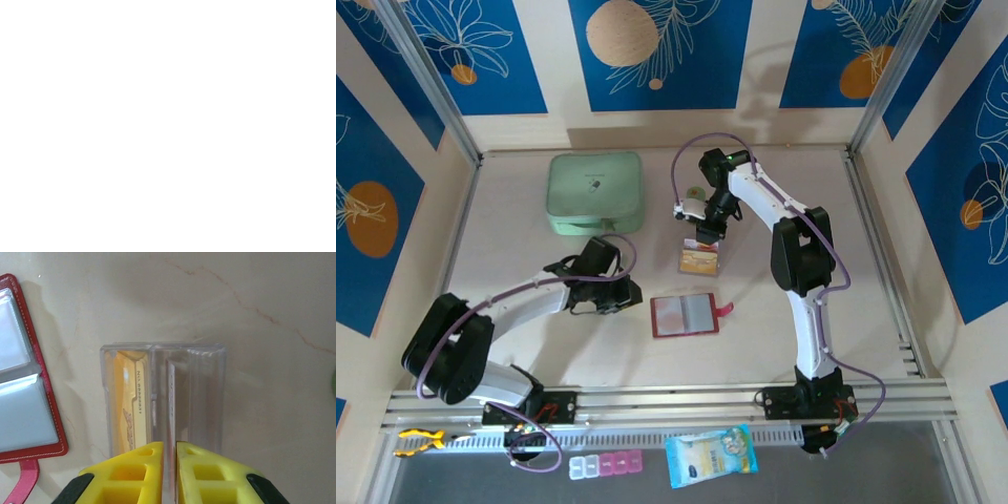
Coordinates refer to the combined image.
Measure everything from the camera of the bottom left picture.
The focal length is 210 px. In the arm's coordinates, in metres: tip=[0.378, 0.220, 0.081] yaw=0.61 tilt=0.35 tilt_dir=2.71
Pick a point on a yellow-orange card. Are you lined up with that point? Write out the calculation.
Yellow-orange card: pixel (131, 404)
Where the gripper would land: (184, 409)
Gap right in the image ≈ -0.029 m
Gap up in the image ≈ 0.011 m
Image right, in the arm's axes = (cos(yaw), sin(yaw)) = (cos(0.61), sin(0.61)) = (0.820, 0.573)
Image up, in the arm's axes = (-sin(yaw), cos(yaw)) = (-0.573, 0.820)
Move = gap right × image right + gap up × image up = -0.029 × (0.820, 0.573) + 0.011 × (-0.573, 0.820) = (-0.030, -0.008) m
Target = tip + move = (0.378, 0.220) + (-0.030, -0.008) = (0.348, 0.212) m
Length of the move = √((-0.030)² + (-0.008)²) = 0.031 m
Lined up (within 0.02 m)? 0.031 ≥ 0.02, so no
